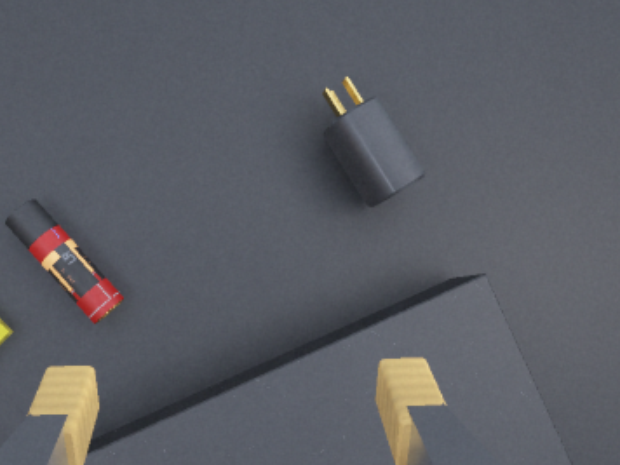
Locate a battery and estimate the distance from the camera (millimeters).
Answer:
[63, 260], 288 millimeters

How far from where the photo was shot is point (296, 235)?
13.21 inches

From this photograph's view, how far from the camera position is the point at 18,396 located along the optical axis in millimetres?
293

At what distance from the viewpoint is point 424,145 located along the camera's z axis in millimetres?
360

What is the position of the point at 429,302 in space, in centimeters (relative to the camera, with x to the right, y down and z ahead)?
(5.6, 3.2, 30.9)

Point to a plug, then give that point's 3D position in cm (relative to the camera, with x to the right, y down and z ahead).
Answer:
(370, 147), at (2.9, -4.2, 31.3)

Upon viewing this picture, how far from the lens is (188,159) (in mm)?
327

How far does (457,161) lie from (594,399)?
148 millimetres

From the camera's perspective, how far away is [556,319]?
14.34 inches

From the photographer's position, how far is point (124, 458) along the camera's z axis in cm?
26.7

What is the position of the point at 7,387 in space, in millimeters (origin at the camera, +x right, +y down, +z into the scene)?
(-143, 74, 292)

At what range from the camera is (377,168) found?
31.3 centimetres

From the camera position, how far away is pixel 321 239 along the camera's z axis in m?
0.338
